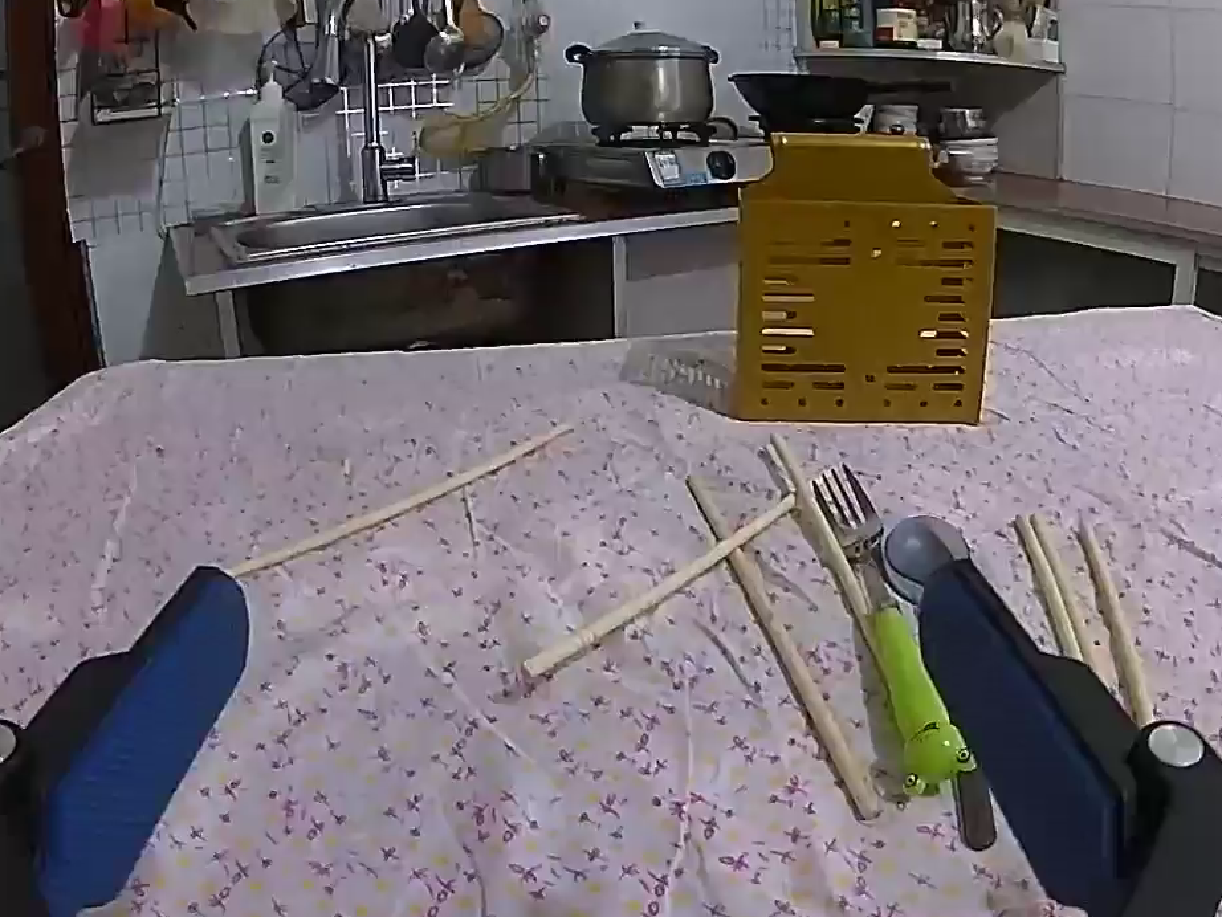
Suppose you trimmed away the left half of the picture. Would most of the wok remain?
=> yes
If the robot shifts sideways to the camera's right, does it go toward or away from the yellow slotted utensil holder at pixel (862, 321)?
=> toward
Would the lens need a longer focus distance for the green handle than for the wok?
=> no
